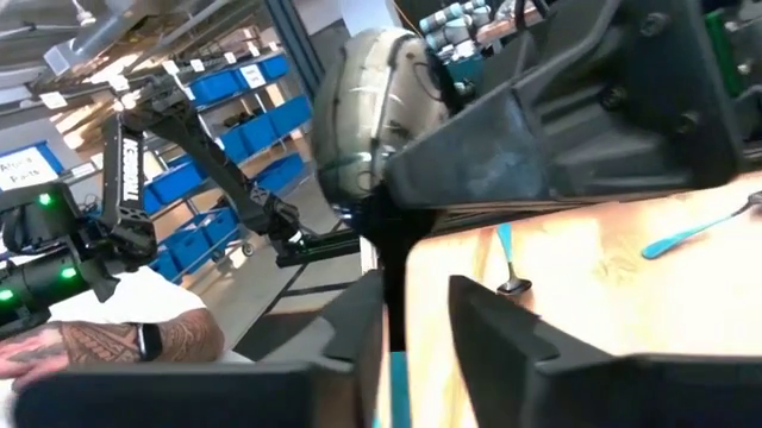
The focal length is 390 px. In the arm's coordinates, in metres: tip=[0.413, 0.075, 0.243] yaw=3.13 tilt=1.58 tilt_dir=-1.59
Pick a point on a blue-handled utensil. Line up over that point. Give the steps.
Blue-handled utensil: at (664, 244)
Spot straight below the gripper: (421, 281)
Gap right in the image ≈ 0.219 m
Gap up in the image ≈ 0.286 m
Image right, in the arm's axes = (cos(yaw), sin(yaw)) = (cos(3.13), sin(3.13)) = (-1.000, 0.012)
Image up, in the arm's axes = (-sin(yaw), cos(yaw)) = (-0.012, -1.000)
Move = gap right × image right + gap up × image up = 0.219 × (-1.000, 0.012) + 0.286 × (-0.012, -1.000) = (-0.222, -0.283) m
Target = tip + move = (0.413, 0.075) + (-0.222, -0.283) = (0.191, -0.208) m
Length of the move = √((-0.222)² + (-0.283)²) = 0.360 m
Lined up before moving (within 0.02 m)? 0.360 ≥ 0.02, so no
